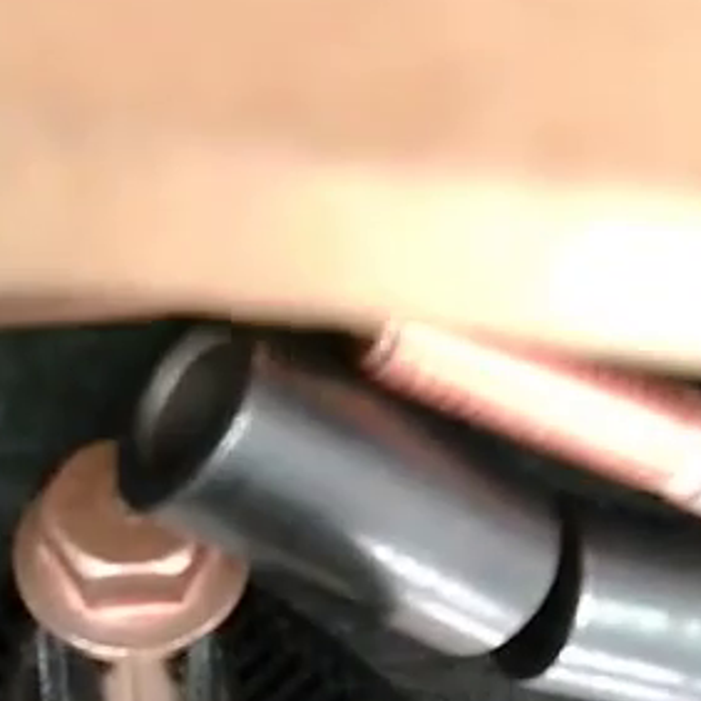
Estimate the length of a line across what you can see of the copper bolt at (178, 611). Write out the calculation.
Actual size ≈ 1.5 cm
Endpoints: (87, 653), (245, 582)
Size in the image = √((245 − 87)² + (653 − 582)²) = 173 px
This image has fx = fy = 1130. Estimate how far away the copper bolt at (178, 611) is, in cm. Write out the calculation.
Depth = focal length × actual size ÷ size in the image = 1130 × 1.5 ÷ 173 = 9.8 cm
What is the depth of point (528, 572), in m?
0.089
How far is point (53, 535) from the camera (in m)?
0.095
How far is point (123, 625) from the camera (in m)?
0.097
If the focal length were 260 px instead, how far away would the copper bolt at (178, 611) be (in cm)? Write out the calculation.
Depth = focal length × actual size ÷ size in the image = 260 × 1.5 ÷ 173 = 2.3 cm
